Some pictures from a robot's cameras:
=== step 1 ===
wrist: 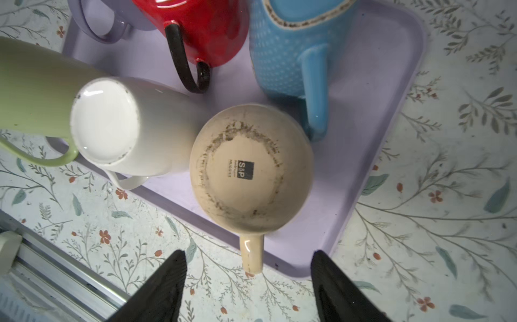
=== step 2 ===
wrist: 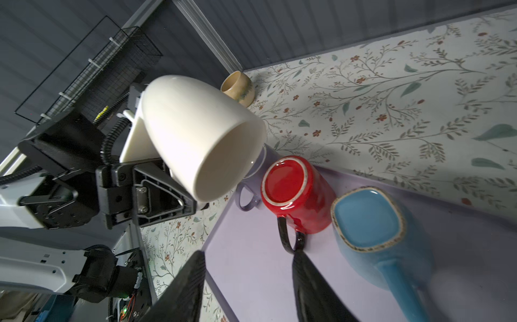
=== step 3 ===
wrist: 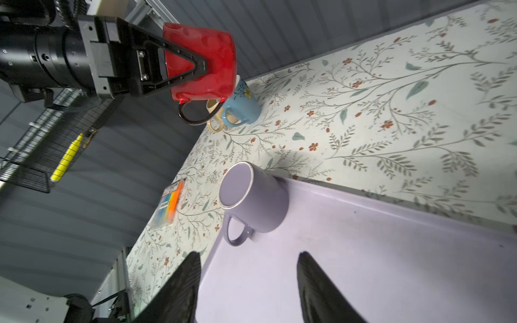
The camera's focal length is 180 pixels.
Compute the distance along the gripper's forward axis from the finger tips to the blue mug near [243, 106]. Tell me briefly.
I'd say 0.392 meters.
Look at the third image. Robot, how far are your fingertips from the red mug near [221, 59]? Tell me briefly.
Close to 0.211 meters.
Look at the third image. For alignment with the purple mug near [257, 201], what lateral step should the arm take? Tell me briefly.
I'd say 0.014 meters right.
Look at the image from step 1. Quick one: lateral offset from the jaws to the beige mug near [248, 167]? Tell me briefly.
0.001 meters right, approximately.
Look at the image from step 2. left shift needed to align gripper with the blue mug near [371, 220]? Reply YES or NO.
NO
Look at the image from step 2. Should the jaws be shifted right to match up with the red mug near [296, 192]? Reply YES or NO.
YES
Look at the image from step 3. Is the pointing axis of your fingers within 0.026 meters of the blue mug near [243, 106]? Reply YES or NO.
YES
